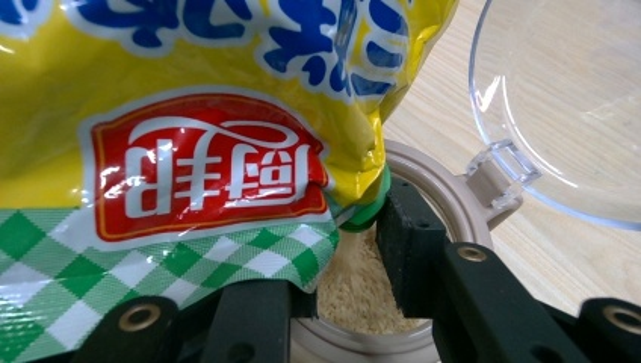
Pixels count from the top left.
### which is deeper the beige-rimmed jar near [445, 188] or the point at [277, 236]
beige-rimmed jar near [445, 188]

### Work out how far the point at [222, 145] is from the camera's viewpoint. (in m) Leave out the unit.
0.061

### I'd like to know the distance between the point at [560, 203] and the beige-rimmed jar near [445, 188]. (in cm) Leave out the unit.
3.4

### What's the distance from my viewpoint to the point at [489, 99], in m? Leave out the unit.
0.108

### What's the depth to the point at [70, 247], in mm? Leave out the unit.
63

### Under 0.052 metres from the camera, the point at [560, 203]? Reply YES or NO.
NO

